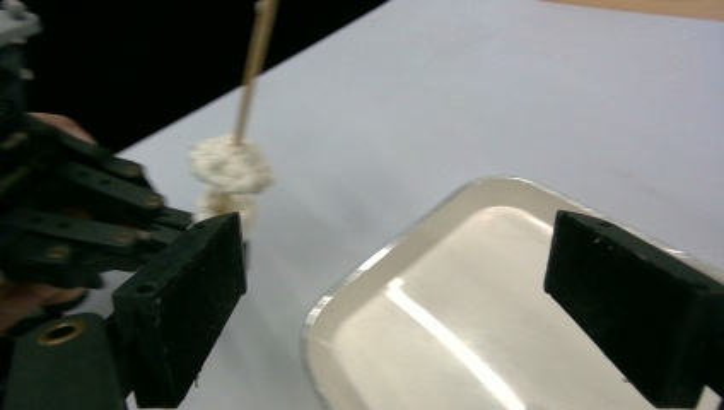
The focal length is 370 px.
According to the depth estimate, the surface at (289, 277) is 22.9 cm from the camera.
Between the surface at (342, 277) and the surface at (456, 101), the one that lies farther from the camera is the surface at (456, 101).
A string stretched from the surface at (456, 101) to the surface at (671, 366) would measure 26.5 cm.
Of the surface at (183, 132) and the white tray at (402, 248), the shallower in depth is the white tray at (402, 248).
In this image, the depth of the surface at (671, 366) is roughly 6.4 cm.
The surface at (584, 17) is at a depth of 33.2 cm.
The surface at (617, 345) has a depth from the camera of 7.6 cm.
